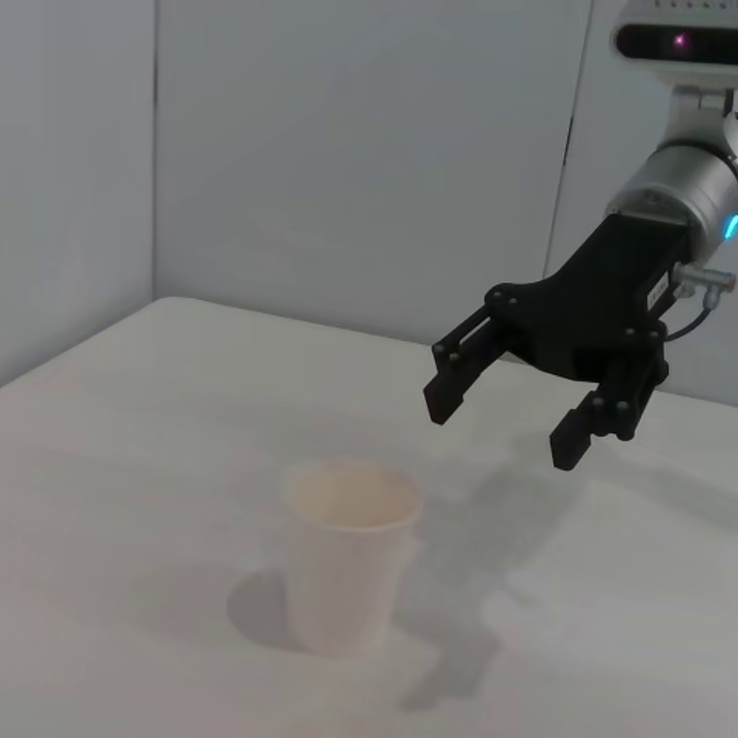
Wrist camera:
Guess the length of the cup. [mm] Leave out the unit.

99

